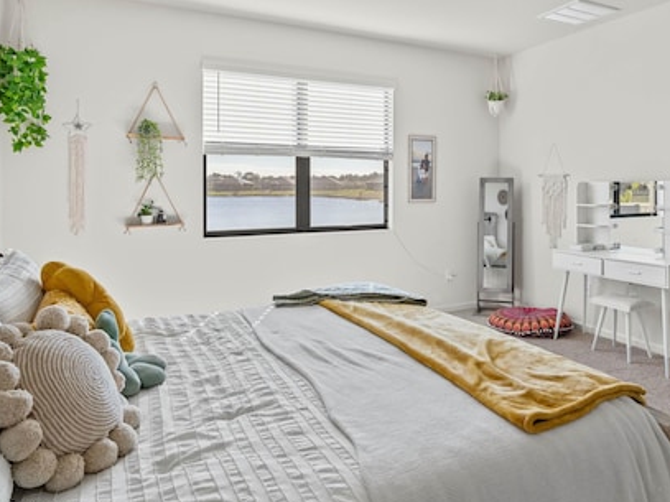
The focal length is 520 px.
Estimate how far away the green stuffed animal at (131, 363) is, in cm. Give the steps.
Opposite edges: (106, 309), (141, 392)
True size ≈ 30.2 cm
Apparent size = √((141 - 106)² + (392 - 309)²) = 90 px
Distance from the camera = focal length × true size / apparent size = 520 × 30.2 / 90 = 174.5 cm
